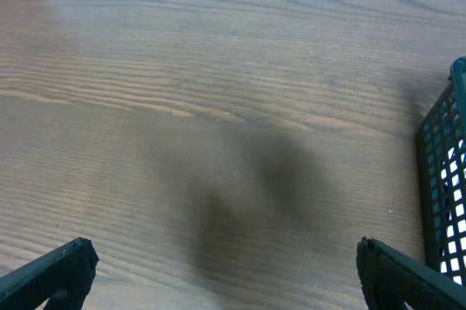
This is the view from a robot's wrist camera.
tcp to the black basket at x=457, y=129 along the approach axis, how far 14.0 cm
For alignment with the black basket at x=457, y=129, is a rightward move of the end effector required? yes
